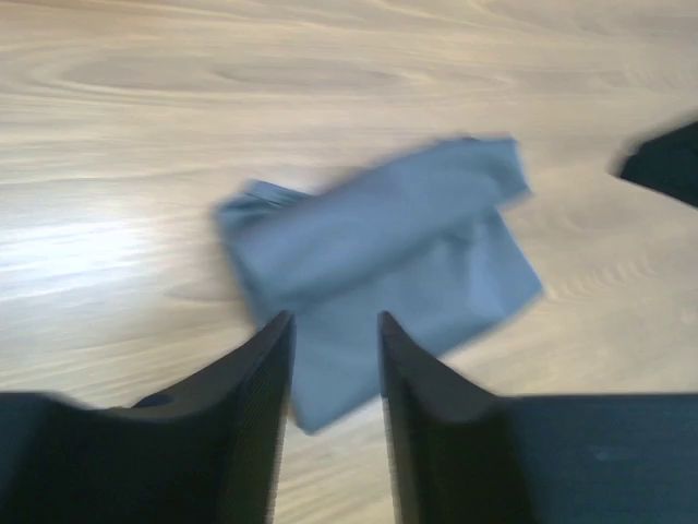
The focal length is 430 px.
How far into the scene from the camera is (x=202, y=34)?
293 millimetres

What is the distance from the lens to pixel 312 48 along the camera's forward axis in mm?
325

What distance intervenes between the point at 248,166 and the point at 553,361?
0.33 metres

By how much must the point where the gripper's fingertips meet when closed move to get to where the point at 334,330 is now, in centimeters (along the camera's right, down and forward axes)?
(-0.6, 2.4, 14.3)

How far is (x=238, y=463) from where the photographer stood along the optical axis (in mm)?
79

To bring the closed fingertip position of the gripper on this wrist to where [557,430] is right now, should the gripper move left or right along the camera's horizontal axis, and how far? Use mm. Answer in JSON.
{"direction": "right", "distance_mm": 22}

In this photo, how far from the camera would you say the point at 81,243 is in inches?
10.21

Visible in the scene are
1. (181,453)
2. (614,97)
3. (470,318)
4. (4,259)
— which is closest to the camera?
(181,453)

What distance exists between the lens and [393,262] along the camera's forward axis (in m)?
0.31

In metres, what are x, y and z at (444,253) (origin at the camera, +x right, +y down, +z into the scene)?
(0.072, -0.010, 0.332)

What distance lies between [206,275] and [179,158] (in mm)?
80

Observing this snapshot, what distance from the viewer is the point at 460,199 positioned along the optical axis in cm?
32.5

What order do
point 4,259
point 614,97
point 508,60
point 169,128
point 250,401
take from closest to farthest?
point 250,401, point 4,259, point 169,128, point 508,60, point 614,97

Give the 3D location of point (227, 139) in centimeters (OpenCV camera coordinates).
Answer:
(-8.7, -8.9, 29.7)

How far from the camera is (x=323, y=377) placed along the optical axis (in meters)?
0.28

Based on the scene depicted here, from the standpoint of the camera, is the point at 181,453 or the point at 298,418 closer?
the point at 181,453

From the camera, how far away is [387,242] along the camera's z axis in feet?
0.99

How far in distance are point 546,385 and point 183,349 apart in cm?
33.0

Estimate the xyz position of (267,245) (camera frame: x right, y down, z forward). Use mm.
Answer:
(-51, -13, 261)

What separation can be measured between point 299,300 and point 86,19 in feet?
0.73

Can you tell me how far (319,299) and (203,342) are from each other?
0.08 m

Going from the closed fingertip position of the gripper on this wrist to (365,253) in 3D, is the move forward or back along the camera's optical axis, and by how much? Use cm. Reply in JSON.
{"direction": "forward", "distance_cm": 14.6}

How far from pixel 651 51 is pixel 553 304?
33.5cm

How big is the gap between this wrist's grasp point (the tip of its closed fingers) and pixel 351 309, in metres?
0.15

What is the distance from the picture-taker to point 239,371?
92 mm

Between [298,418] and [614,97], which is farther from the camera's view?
[614,97]
